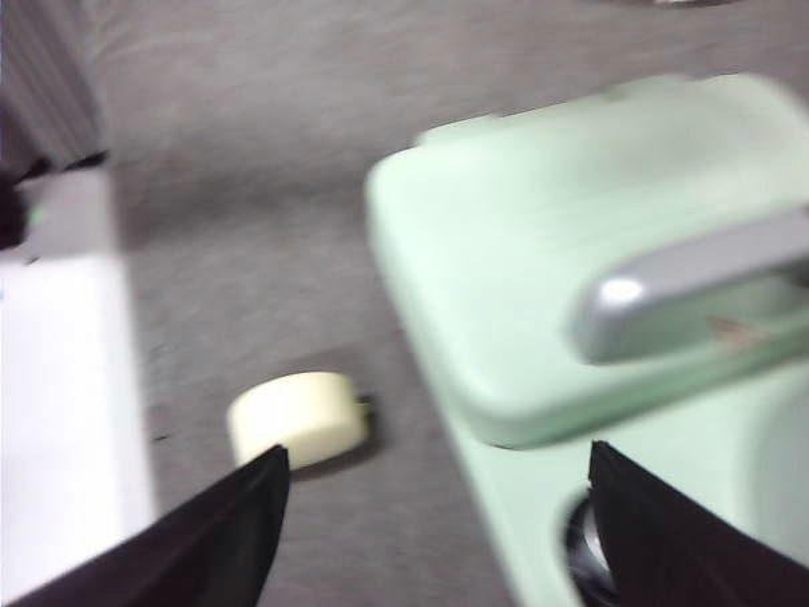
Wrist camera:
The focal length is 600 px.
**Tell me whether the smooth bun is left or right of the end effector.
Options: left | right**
left

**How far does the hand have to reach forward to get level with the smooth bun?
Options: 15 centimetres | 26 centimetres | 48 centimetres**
15 centimetres

